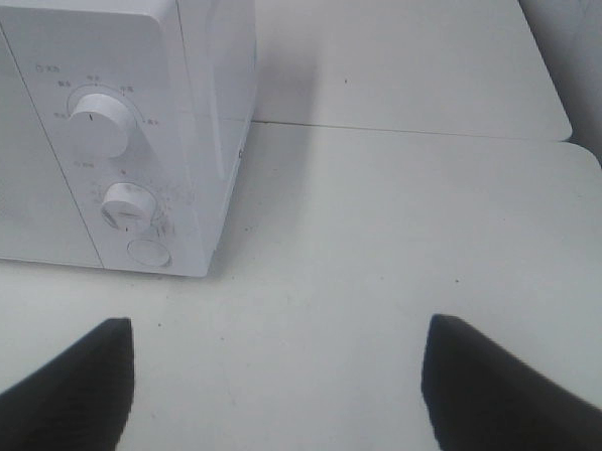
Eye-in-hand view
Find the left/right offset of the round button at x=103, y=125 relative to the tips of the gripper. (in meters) left 0.101 m
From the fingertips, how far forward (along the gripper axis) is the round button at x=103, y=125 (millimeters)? about 205 mm
